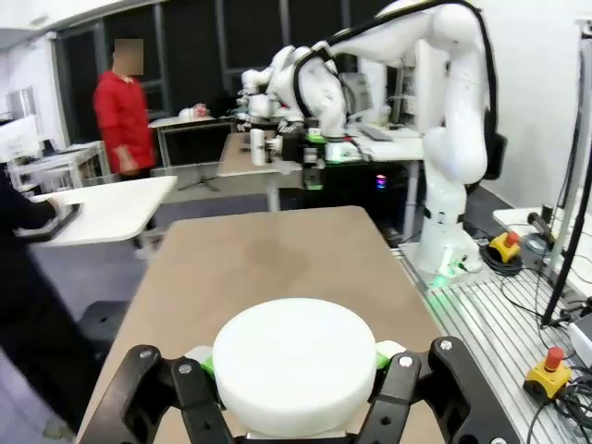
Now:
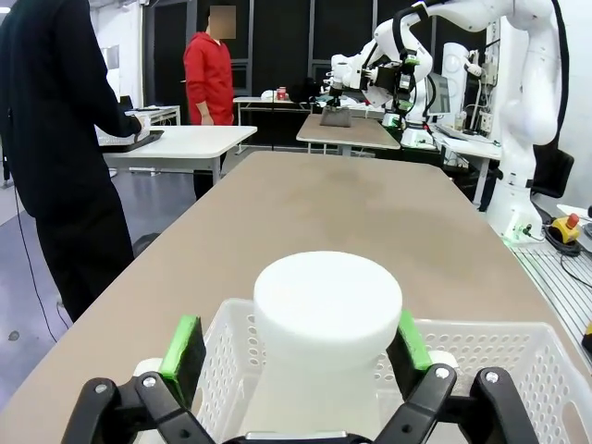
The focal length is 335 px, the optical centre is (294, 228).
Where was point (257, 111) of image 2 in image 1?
[178, 132]
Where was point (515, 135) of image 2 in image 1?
[440, 170]
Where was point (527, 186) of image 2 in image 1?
[458, 221]
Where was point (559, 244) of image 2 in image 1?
[498, 265]
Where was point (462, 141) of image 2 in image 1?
[388, 142]
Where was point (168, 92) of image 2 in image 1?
[88, 124]
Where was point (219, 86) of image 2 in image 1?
[135, 125]
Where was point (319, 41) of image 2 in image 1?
[232, 47]
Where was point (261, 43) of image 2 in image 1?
[173, 60]
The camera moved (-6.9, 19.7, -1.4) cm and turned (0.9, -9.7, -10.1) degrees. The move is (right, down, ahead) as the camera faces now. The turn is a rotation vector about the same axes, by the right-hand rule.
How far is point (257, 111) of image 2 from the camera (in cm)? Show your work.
Same point in image 1: (178, 132)
Lens distortion: too large to triangulate
Depth by eye ~ 462.9 cm
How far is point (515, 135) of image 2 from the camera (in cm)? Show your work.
Same point in image 1: (440, 170)
Lens distortion: too large to triangulate
Depth by eye ~ 74.0 cm
